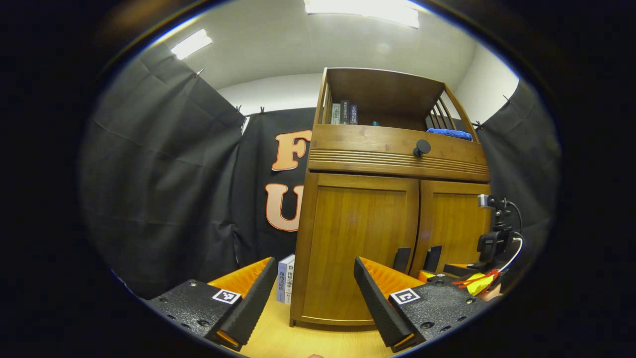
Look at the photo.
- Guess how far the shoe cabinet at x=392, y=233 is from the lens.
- about 0.309 metres
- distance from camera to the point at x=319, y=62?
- about 1.525 metres
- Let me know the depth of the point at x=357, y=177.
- about 0.351 metres
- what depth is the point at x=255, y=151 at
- about 1.042 metres
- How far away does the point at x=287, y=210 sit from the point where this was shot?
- about 0.883 metres
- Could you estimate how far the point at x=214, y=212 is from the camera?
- about 0.797 metres
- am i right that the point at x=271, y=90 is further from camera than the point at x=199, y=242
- yep
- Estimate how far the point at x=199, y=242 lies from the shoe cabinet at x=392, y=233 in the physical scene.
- about 0.924 metres
